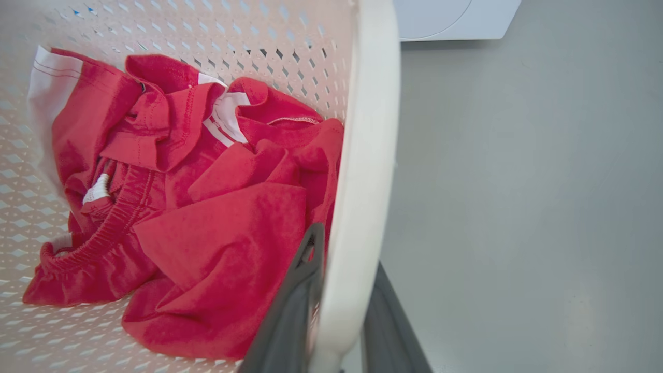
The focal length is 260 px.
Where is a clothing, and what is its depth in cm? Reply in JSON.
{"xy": [197, 163], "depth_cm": 18.5}
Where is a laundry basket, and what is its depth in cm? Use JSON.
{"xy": [316, 47], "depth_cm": 14.7}
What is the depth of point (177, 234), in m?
0.147
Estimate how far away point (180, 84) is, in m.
0.189
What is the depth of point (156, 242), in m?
0.151
